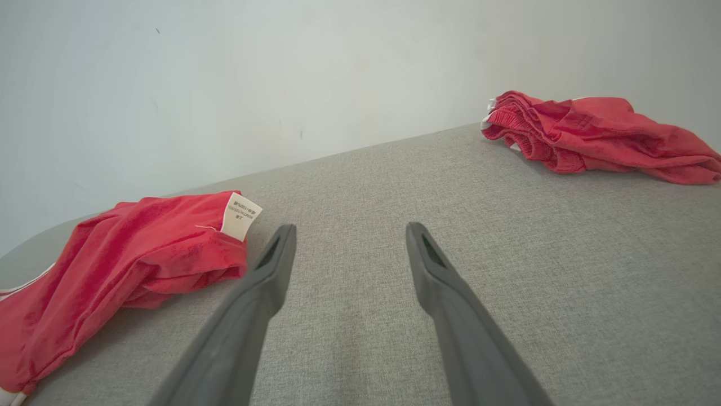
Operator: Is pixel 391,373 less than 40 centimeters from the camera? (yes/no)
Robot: yes
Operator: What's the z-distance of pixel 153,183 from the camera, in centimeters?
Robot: The depth is 64.2 centimeters.
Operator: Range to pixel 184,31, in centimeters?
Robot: Somewhere near 47.5 centimeters.
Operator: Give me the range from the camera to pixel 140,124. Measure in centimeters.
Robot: 56.5 centimeters or so.
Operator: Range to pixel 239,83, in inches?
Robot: Maybe 20.7 inches.
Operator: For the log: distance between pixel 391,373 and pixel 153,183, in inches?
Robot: Somewhere around 28.6 inches.
